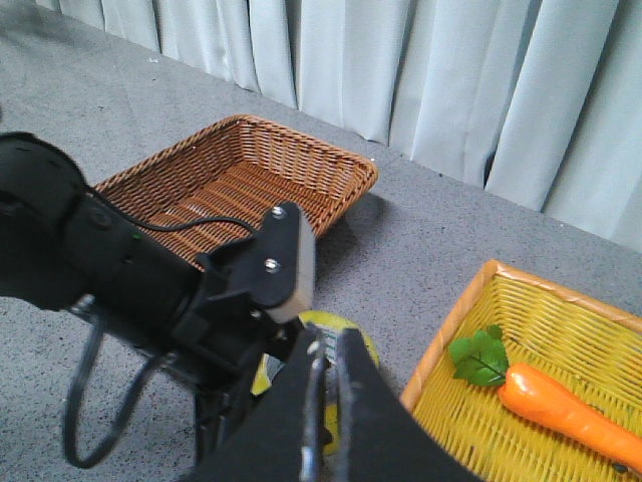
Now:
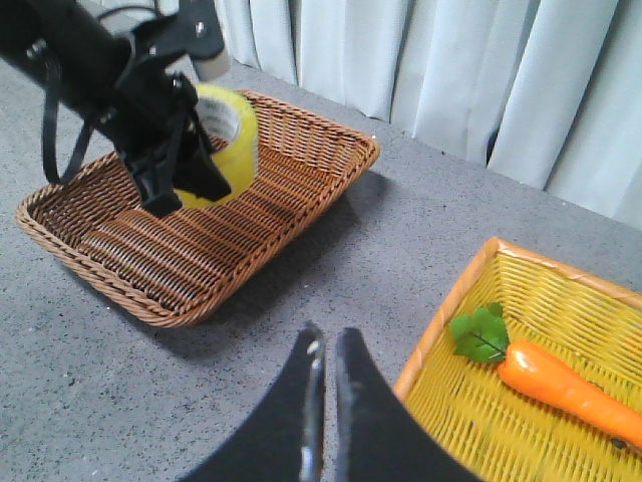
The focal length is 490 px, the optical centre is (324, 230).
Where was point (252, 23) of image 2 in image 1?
[252, 49]
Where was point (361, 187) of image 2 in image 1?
[360, 209]
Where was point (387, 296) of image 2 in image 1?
[387, 319]
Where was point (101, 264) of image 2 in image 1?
hidden
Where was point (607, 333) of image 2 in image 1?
[606, 356]
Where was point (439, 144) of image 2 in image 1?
[437, 166]
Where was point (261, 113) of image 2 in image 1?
[261, 137]
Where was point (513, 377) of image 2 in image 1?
[513, 400]
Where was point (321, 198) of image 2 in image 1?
[320, 220]
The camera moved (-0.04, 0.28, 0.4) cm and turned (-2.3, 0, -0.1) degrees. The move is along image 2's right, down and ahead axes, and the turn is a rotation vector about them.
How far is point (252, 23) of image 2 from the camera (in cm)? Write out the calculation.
Same point in image 1: (252, 49)
Lens distortion: small
Without the rotation = (252, 49) rotated by (2.3, 0, 0.1) degrees = (251, 26)
Disparity in y = 26 − 23 = 3 px, too small to triangulate
Estimated depth ≈ 78.5 cm
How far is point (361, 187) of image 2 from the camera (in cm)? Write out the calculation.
Same point in image 1: (360, 209)
Lens distortion: small
Without the rotation = (360, 209) rotated by (2.3, 0, 0.1) degrees = (360, 189)
Disparity in y = 189 − 187 = 2 px, too small to triangulate
Estimated depth ≈ 62.4 cm
